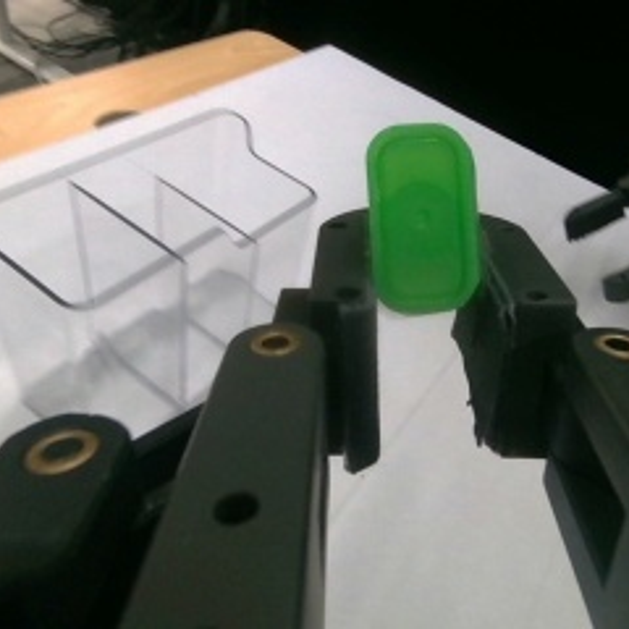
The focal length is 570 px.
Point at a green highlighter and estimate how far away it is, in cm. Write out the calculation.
Location: (425, 231)
Edge pixels: (418, 123), (429, 309)
Apparent span = √((429 − 418)² + (309 − 123)²) = 186 px
Real span ≈ 3.0 cm
Distance = focal length × real span ÷ apparent span = 570 × 3.0 ÷ 186 = 9.2 cm
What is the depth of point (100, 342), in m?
0.186
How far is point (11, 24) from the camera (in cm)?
156.5
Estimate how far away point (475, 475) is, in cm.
28.3
